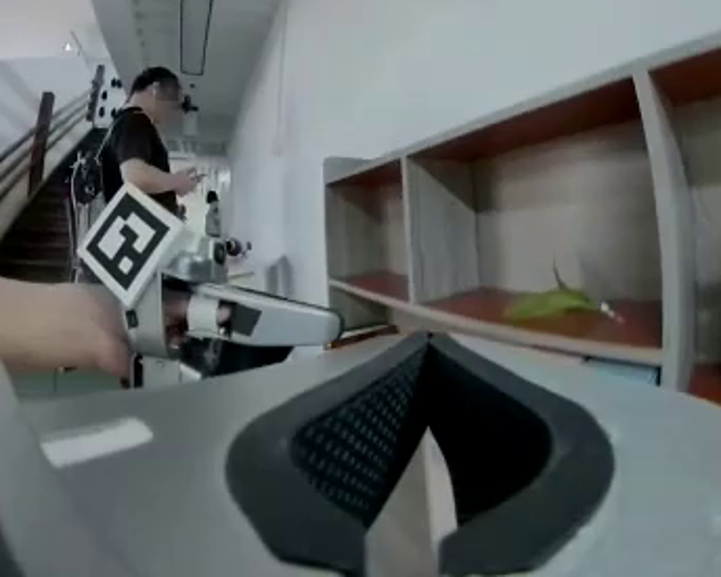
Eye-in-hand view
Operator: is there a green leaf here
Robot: Yes
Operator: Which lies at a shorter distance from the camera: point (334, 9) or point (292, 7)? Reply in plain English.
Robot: Between point (334, 9) and point (292, 7), the one closer to the camera is point (334, 9).
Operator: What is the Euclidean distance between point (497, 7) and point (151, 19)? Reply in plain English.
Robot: Taking depth into account, point (497, 7) and point (151, 19) are 2994 mm apart.
